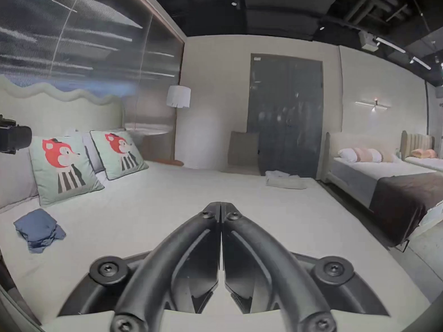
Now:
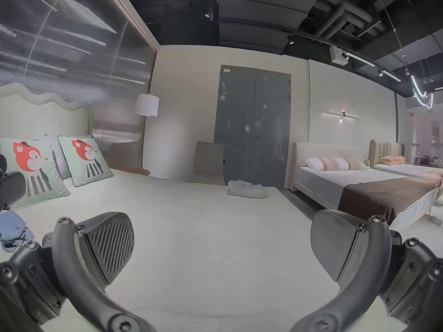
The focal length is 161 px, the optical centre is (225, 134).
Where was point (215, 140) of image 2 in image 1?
[248, 130]
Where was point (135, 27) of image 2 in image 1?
[160, 20]
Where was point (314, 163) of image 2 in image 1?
[347, 154]
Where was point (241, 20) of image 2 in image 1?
[269, 7]
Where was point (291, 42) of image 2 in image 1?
[321, 27]
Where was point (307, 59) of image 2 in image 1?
[337, 45]
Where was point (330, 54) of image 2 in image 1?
[360, 39]
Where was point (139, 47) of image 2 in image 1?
[166, 40]
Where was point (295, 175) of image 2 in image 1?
[328, 166]
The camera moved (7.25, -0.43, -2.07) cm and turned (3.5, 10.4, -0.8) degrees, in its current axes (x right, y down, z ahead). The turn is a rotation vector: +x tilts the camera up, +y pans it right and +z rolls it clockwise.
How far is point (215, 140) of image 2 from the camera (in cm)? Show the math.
Same point in image 1: (248, 130)
Lens distortion: small
Corrected for the turn = (248, 130) rotated by (-3.5, -10.4, 0.8) degrees = (219, 140)
Shift in x = 219 - 215 = 4 px, too small to triangulate
Depth by eye ≈ 294.5 cm
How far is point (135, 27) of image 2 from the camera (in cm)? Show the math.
Same point in image 1: (160, 20)
Lens distortion: too large to triangulate
Depth by eye ≈ 197.9 cm
